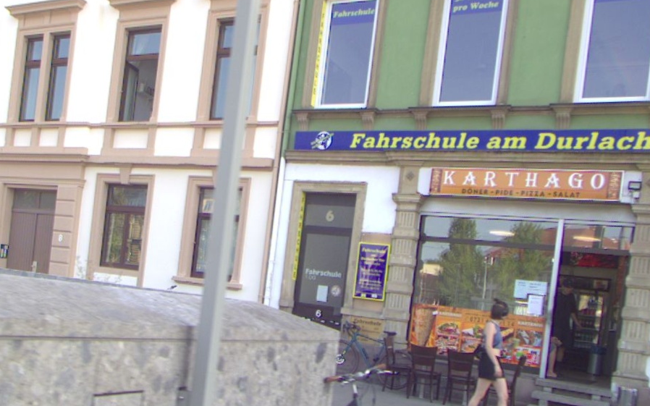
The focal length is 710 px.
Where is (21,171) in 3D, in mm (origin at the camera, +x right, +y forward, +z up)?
(-7598, 17296, 792)

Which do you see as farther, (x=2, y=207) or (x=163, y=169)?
(x=2, y=207)

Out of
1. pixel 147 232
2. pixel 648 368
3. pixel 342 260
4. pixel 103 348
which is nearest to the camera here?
pixel 103 348

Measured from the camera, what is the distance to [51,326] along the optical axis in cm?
234

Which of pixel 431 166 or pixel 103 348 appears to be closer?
pixel 103 348

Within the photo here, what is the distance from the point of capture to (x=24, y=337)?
87.8 inches

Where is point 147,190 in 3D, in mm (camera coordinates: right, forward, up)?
(-3981, 15760, 276)

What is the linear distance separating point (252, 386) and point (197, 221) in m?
12.0

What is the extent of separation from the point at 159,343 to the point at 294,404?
149 cm

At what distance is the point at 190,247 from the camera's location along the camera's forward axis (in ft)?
49.9

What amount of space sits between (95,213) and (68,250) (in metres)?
1.06

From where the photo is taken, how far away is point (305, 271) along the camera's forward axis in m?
14.2

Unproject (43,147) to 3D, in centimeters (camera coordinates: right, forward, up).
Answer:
(-696, 1722, 136)

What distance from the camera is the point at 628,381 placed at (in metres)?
11.5

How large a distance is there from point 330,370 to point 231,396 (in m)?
1.29

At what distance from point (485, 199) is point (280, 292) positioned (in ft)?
13.7

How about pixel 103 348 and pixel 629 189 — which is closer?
pixel 103 348

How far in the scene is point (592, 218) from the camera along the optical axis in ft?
40.7

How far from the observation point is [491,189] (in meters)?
12.6

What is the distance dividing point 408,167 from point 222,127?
10432 mm

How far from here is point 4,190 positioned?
17.6 metres

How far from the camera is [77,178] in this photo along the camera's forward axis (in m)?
16.5

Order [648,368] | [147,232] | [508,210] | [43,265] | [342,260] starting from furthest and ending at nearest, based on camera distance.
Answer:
[43,265], [147,232], [342,260], [508,210], [648,368]
